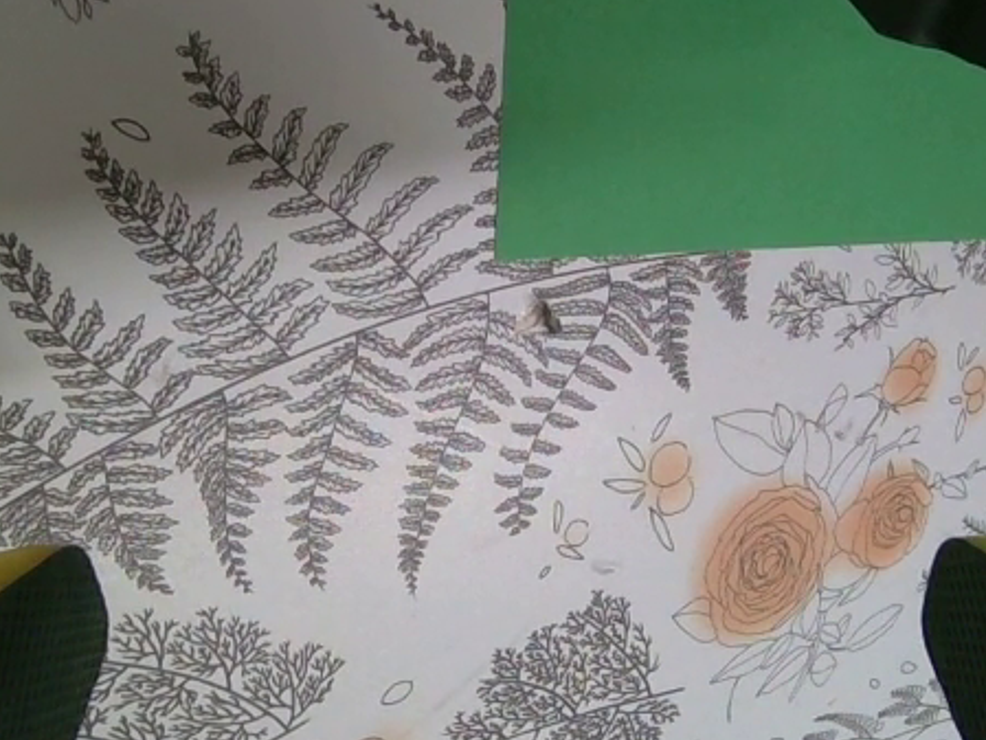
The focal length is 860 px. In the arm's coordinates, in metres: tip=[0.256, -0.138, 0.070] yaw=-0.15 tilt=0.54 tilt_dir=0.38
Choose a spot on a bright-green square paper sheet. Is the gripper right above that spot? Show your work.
Bright-green square paper sheet: at (701, 97)
Going straight down, the gripper lands at: (352, 416)
Offset right in the image: about 0.071 m
Offset up in the image: about 0.052 m
Image right, in the arm's axes = (cos(yaw), sin(yaw)) = (cos(-0.15), sin(-0.15)) = (0.989, -0.149)
Image up, in the arm's axes = (-sin(yaw), cos(yaw)) = (0.149, 0.989)
Move = offset right * image right + offset up * image up = 0.071 * (0.989, -0.149) + 0.052 * (0.149, 0.989) = (0.078, 0.041) m
Target = tip + move = (0.256, -0.138) + (0.078, 0.041) = (0.334, -0.097) m
Length of the move = sqrt(0.078^2 + 0.041^2) = 0.088 m
Lined up (within 0.02 m)? 0.088 >= 0.02, so no
